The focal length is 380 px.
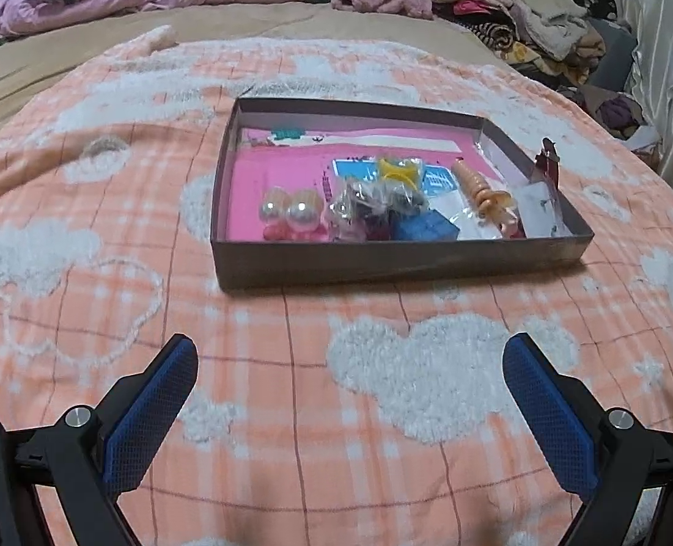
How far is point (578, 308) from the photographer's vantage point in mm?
263

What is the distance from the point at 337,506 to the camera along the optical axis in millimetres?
160

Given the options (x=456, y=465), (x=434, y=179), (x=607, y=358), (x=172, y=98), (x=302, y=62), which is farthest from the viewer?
(x=302, y=62)

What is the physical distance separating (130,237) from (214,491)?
0.188 meters

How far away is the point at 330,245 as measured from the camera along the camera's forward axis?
0.220 m

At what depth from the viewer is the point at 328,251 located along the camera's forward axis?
0.224 m

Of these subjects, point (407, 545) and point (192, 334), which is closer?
point (407, 545)

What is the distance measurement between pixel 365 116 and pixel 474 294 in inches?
9.59

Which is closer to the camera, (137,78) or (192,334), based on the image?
(192,334)

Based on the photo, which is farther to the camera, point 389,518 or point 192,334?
point 192,334

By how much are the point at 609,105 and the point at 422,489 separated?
173.5 cm

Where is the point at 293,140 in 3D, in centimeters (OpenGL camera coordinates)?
(-4.6, 13.8, -37.6)

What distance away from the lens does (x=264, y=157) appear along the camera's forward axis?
13.42 inches

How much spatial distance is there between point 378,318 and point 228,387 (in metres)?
0.102

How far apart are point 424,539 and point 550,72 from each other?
193.0 centimetres

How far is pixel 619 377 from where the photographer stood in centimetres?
21.9

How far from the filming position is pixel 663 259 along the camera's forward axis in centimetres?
31.9

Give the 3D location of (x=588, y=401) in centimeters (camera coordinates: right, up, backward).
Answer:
(6.0, -3.3, -7.2)

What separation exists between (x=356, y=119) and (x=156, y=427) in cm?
38.3

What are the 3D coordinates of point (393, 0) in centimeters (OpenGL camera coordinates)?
(22.9, 109.8, -122.6)

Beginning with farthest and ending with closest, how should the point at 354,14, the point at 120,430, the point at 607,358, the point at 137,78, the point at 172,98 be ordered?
1. the point at 354,14
2. the point at 137,78
3. the point at 172,98
4. the point at 607,358
5. the point at 120,430

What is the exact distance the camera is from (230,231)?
268mm

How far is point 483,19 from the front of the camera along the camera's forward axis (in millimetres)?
1317
